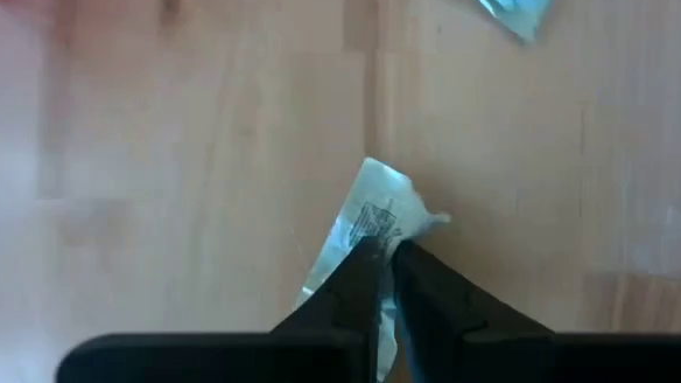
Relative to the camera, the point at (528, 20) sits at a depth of 105 mm.
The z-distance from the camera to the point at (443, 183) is 110 mm.
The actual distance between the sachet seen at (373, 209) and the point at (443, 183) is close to 22 mm.
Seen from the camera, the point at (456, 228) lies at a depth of 109 mm.
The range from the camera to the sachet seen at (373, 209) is 109 mm.
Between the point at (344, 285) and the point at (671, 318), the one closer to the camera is the point at (344, 285).
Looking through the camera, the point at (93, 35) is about 135 mm away.
